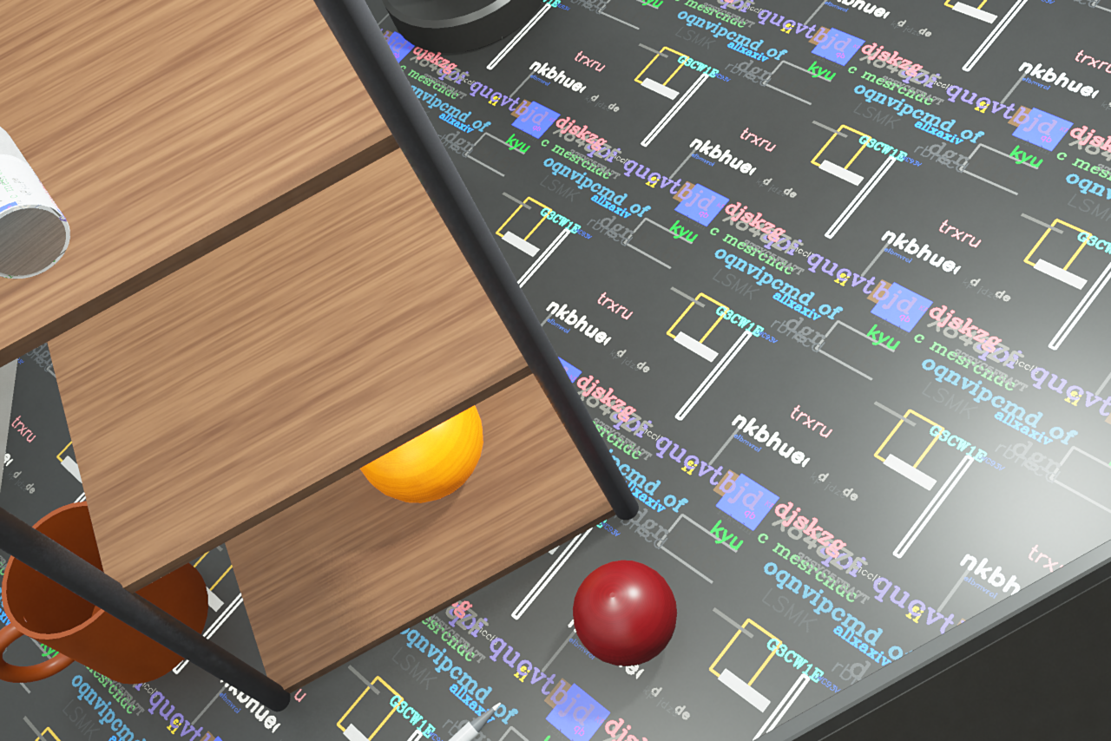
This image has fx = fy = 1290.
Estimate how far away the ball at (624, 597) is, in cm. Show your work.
Physical size: about 5.5 cm
Edge pixels: (624, 560), (624, 665)
Size in pixels = 665 - 560 = 105 px
Depth = focal length * physical size / size in pixels = 1290 * 5.5 / 105 = 67.6 cm
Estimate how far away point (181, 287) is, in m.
0.700
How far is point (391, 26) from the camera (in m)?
1.029
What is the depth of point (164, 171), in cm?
49.4
